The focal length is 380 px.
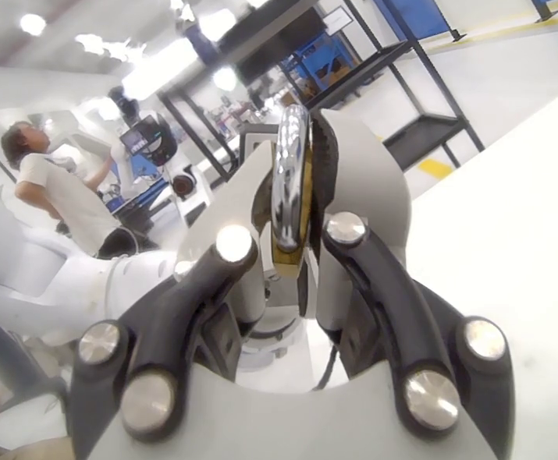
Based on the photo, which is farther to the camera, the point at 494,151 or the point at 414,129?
the point at 414,129

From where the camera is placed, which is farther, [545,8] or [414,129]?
[545,8]

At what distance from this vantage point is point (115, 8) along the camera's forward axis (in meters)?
4.496

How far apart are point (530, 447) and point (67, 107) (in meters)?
5.988

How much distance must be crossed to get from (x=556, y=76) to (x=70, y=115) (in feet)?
18.227

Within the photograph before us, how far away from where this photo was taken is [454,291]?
16.75 inches

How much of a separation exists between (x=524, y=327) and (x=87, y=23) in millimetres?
5620

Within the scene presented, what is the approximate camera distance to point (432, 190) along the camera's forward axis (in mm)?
619

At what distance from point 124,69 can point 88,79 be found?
683 millimetres

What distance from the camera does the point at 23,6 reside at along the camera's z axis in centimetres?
367.4

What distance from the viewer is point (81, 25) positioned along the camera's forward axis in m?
4.430

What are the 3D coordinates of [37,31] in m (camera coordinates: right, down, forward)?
(-2.881, -2.300, 4.130)

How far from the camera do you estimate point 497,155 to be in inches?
22.14

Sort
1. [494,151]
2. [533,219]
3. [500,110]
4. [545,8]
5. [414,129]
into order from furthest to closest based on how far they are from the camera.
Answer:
[545,8] → [500,110] → [414,129] → [494,151] → [533,219]

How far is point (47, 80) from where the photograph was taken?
4.870m

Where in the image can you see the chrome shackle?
(289, 174)

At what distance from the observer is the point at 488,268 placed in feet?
1.368

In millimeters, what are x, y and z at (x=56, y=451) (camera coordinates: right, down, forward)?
(-465, 459, 884)
